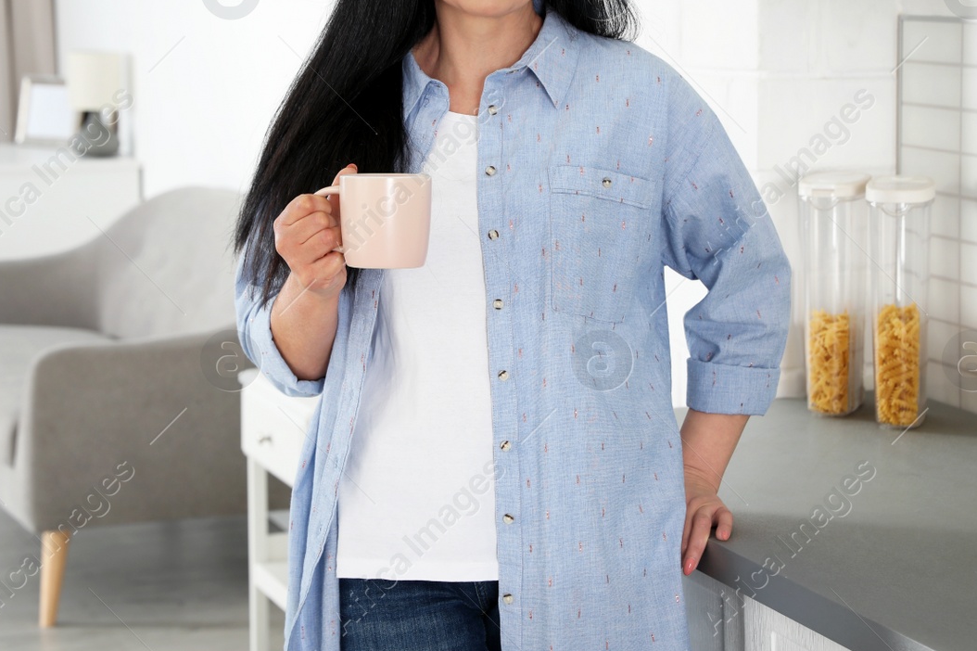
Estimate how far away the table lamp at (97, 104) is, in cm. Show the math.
Edge pixels: (96, 51), (96, 157)
Physical size ≈ 34.4 cm
Size in the image = 157 - 51 = 106 px
Focal length ≈ 1430 px
Depth = focal length * physical size / size in the image = 1430 * 34.4 / 106 = 464.1 cm
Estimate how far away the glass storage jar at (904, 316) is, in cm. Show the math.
Edge pixels: (899, 175), (899, 427)
Physical size ≈ 31.6 cm
Size in the image = 427 - 175 = 252 px
Depth = focal length * physical size / size in the image = 1430 * 31.6 / 252 = 179.3 cm
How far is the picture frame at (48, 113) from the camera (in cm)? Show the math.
Edge pixels: (45, 75), (45, 142)
Physical size ≈ 23.9 cm
Size in the image = 142 - 75 = 67 px
Depth = focal length * physical size / size in the image = 1430 * 23.9 / 67 = 510.1 cm
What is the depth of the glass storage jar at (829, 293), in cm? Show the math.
Edge pixels: (834, 169), (826, 414)
Physical size ≈ 31.5 cm
Size in the image = sqrt((834 - 826)^2 + (414 - 169)^2) = 245 px
Depth = focal length * physical size / size in the image = 1430 * 31.5 / 245 = 183.9 cm
